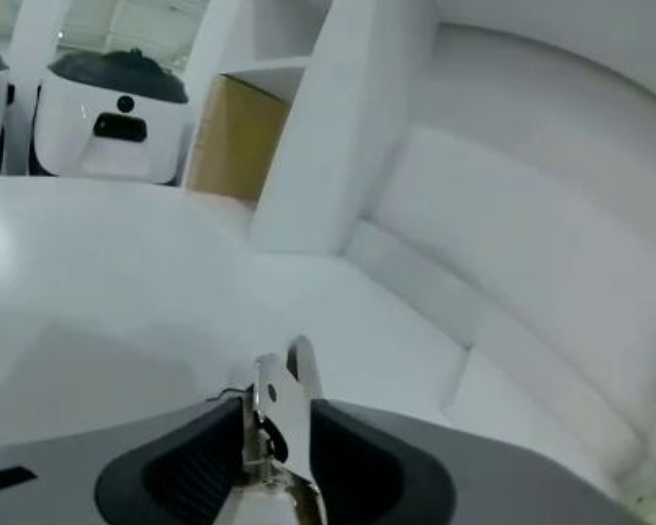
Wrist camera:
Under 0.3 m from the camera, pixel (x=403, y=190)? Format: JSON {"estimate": false}
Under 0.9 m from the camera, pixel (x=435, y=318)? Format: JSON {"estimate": true}
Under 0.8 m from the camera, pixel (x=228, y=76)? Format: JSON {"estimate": true}
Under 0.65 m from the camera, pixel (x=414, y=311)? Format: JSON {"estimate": true}
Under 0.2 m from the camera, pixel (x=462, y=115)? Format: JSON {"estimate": false}
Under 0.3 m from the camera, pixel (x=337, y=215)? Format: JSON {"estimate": false}
